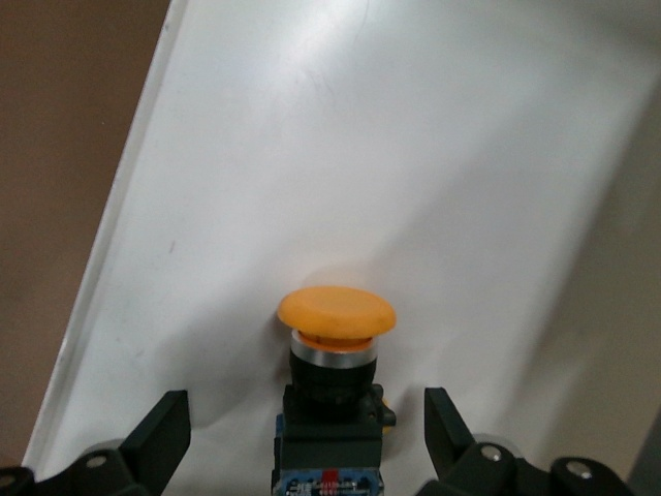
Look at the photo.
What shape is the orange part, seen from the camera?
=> It is round and wide, like a mushroom cap.
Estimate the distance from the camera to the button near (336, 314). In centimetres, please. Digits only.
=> 12.3
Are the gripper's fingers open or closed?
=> The fingers are open, with a wide gap between them.
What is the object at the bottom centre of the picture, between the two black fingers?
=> It is a push button with an orange cap on a black body.
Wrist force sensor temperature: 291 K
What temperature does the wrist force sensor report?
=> 291 K
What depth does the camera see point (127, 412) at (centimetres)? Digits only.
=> 15.5
